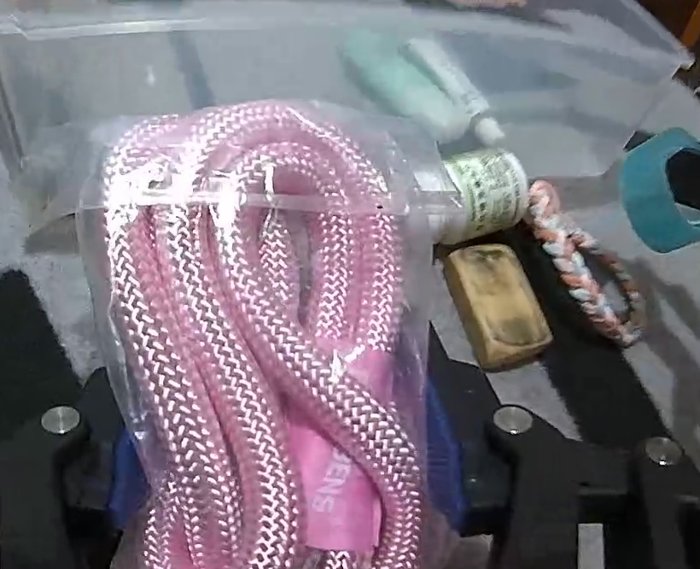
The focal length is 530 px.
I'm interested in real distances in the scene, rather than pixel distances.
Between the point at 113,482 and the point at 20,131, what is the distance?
0.337ft

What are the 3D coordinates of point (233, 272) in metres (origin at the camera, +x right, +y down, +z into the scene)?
(-0.021, -0.002, 0.092)

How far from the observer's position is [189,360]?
3.39 inches

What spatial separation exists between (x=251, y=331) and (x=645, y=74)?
0.18m

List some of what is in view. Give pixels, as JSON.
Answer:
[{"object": "pink rope bag", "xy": [264, 362]}]

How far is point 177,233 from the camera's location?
90mm

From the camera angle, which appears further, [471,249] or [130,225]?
[471,249]

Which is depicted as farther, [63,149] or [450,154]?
[450,154]

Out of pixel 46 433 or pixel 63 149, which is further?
pixel 63 149

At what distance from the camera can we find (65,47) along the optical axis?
0.10 metres

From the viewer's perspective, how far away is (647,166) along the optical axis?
0.476 feet

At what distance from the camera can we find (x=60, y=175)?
0.14m

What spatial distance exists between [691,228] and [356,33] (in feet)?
0.39

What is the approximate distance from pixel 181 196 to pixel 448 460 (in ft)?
0.22

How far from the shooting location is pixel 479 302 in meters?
0.16

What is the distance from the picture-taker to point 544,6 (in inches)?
9.84

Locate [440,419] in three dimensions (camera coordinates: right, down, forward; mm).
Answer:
(16, 24, 89)

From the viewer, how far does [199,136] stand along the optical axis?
98mm
